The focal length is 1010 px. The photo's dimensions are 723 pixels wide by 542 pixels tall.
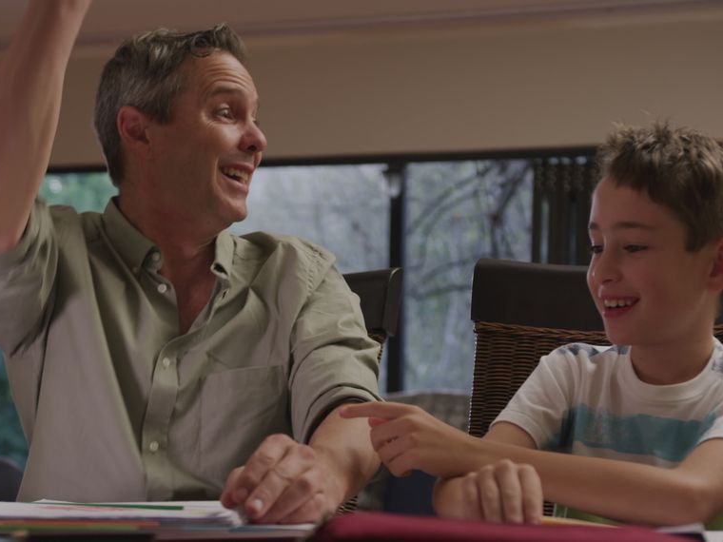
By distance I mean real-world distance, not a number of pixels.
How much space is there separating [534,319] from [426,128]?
155 inches

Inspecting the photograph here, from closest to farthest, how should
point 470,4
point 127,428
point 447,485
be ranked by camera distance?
point 447,485 < point 127,428 < point 470,4

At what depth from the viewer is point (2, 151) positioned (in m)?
1.07

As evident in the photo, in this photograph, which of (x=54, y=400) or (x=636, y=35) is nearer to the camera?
(x=54, y=400)

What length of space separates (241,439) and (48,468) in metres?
0.23

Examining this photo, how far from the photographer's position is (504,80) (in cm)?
523

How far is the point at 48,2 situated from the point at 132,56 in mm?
485

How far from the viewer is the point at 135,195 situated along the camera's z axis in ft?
4.94

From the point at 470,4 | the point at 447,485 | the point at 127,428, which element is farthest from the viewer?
the point at 470,4

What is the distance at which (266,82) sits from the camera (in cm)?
556

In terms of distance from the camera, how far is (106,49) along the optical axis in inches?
225

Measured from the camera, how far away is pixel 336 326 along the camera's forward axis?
130cm

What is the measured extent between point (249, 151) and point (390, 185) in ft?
12.9

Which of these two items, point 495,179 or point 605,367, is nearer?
point 605,367

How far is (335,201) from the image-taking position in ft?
18.2

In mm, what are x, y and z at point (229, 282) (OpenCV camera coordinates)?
(-177, 16, 1354)

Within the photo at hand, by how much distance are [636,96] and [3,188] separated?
440 centimetres

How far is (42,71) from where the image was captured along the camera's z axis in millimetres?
1053

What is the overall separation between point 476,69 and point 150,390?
4.30 metres

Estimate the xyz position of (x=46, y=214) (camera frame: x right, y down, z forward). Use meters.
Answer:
(-0.39, -0.07, 1.25)

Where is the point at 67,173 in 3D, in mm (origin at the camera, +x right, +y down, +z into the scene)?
(-1701, -563, 5835)

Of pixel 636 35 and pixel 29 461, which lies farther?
pixel 636 35

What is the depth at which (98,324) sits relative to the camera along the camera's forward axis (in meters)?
1.25
